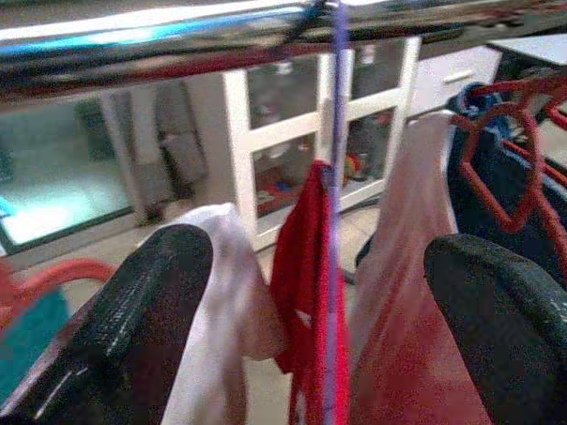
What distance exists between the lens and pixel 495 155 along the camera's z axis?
0.929 feet

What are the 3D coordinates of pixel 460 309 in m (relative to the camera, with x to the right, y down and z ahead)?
(0.041, 0.022, 0.088)

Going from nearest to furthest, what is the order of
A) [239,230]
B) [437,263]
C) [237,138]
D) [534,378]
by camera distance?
[534,378], [437,263], [239,230], [237,138]

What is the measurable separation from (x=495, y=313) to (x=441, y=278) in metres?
0.024

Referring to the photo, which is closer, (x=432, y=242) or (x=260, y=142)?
(x=432, y=242)

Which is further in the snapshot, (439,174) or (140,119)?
(140,119)

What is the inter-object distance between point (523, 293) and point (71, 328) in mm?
77

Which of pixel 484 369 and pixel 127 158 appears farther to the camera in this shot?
pixel 127 158

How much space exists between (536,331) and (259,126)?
979 mm

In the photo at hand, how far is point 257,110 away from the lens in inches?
38.47

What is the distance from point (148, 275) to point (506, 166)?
0.280m

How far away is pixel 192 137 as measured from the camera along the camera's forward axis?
112.6cm

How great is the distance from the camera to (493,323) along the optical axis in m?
0.074

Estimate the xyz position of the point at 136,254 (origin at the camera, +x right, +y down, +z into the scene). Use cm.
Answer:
(-3.1, 0.9, 8.2)

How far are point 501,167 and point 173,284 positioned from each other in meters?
0.276

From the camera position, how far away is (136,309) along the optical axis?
2.57 inches

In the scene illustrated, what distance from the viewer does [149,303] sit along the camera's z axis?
0.223ft

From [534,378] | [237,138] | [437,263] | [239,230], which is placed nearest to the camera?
[534,378]

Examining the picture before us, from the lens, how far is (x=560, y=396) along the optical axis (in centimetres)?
5.8

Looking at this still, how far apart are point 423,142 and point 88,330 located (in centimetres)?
26.8

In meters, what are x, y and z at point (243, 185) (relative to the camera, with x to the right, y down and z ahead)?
(-0.108, -0.074, 1.039)

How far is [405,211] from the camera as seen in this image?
28.4cm

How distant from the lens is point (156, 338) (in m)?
0.070
